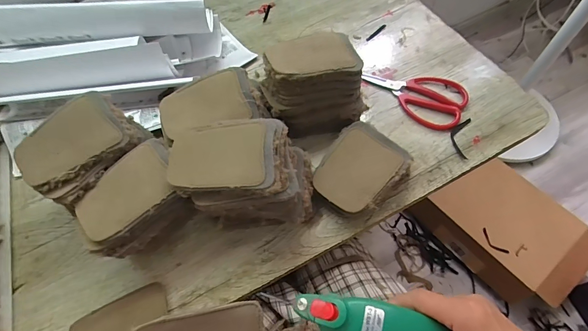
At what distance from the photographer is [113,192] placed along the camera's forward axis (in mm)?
393

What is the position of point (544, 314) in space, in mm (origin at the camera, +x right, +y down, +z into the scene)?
(642, 382, 852)

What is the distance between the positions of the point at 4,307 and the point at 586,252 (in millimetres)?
1199

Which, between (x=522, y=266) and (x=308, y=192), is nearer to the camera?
(x=308, y=192)

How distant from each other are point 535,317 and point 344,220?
0.747 meters

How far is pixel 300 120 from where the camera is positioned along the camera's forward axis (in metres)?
0.485

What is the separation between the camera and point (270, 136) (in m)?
0.394

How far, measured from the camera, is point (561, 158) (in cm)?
108.1

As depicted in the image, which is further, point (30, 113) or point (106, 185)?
point (30, 113)

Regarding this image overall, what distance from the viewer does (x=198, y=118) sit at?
17.29 inches

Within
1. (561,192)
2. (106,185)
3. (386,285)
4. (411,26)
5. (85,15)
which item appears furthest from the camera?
(561,192)

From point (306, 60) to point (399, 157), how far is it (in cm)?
18.5

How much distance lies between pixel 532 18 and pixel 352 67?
1314 millimetres

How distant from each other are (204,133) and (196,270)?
0.176 metres

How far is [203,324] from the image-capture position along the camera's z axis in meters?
0.286

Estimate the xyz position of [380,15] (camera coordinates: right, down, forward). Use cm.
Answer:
(17.2, -29.7, 65.8)

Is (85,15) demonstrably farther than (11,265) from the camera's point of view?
Yes

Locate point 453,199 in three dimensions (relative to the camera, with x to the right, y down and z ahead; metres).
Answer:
(0.426, 0.092, 0.889)

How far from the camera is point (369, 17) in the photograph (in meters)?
0.657

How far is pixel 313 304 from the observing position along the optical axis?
0.282 metres

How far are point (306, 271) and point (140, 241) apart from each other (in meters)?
0.217

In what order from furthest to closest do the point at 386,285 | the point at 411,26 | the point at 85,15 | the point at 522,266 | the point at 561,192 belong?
1. the point at 561,192
2. the point at 522,266
3. the point at 411,26
4. the point at 85,15
5. the point at 386,285

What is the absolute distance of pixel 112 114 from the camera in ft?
1.399
